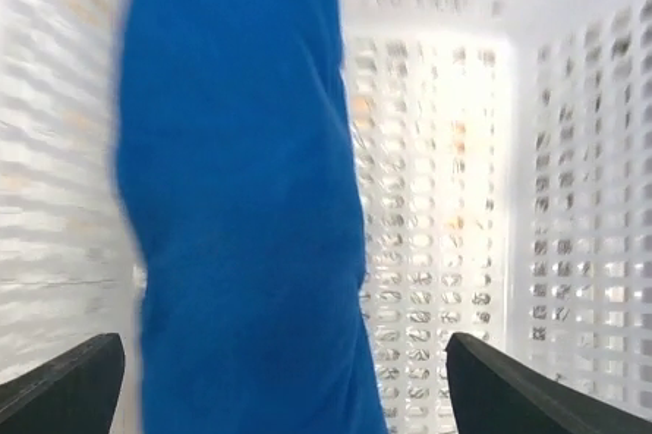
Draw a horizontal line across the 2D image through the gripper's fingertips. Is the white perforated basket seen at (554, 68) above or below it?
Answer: In the 2D image, the white perforated basket seen at (554, 68) is above the gripper's fingertips.
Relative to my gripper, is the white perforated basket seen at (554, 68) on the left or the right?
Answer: To grasp the white perforated basket seen at (554, 68), the jaws have to slide right.
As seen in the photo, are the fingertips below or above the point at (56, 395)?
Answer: The fingertips appear above the point at (56, 395) in the photo.
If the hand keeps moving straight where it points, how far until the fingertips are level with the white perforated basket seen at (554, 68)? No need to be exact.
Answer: The forward offset of the white perforated basket seen at (554, 68) from the gripper's fingertips along the tool axis is 19 cm.
